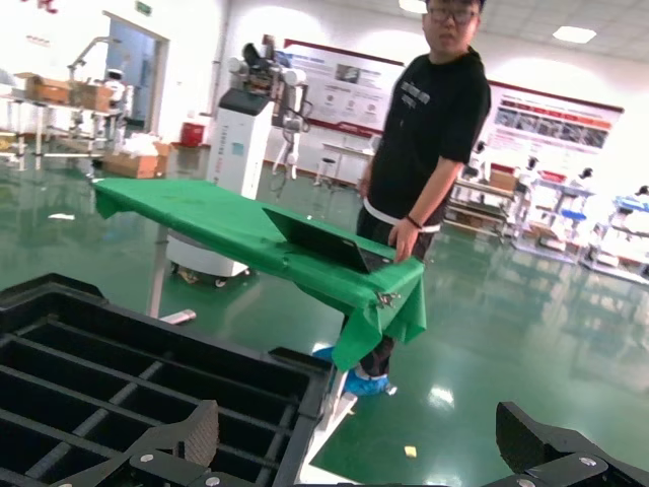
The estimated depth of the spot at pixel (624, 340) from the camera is 330.5 centimetres.
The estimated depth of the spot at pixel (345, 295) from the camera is 104.9 centimetres.
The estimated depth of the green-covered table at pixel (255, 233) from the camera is 131.2 centimetres.
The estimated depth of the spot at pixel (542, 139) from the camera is 622.5 centimetres.
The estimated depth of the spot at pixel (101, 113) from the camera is 445.3 centimetres.
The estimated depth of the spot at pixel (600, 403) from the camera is 222.4 centimetres.
